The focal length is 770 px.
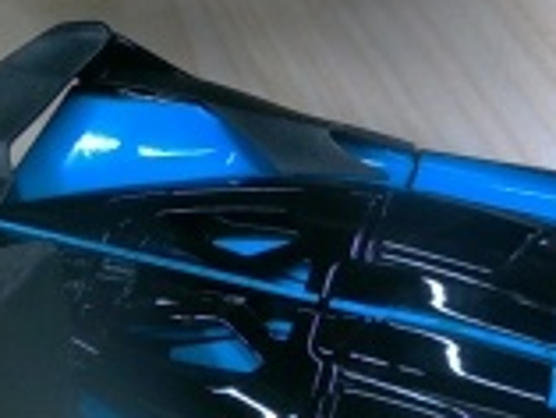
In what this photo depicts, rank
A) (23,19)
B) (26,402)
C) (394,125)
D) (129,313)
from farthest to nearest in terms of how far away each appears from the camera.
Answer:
1. (23,19)
2. (394,125)
3. (129,313)
4. (26,402)

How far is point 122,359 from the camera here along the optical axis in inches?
3.83

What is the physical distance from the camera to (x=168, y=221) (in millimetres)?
105

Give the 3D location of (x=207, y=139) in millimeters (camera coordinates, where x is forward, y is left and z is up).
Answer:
(112, 10, 10)

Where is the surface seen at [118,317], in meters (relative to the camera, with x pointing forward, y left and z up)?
(0.099, 0.019, -0.014)

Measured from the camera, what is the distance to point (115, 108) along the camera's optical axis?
0.115 meters

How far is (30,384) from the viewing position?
0.077 meters

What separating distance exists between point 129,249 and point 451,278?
0.041 metres

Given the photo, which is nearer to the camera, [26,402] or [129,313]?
[26,402]

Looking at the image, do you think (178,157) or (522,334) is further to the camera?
(178,157)

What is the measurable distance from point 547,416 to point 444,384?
12 mm

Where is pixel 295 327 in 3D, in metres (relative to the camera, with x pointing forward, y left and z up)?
(0.091, -0.002, -0.014)

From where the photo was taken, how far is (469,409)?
8.3cm

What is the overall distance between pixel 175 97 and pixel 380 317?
47 mm

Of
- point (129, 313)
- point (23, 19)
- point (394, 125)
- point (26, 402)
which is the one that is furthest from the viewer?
point (23, 19)

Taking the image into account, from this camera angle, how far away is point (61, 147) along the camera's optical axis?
0.374 feet

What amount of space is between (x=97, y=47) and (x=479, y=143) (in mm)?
67

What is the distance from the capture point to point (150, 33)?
0.163 meters

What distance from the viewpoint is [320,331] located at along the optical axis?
0.294 ft

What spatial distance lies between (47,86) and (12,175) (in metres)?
0.014

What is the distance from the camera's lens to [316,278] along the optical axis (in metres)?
0.093

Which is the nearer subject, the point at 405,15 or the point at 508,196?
the point at 508,196
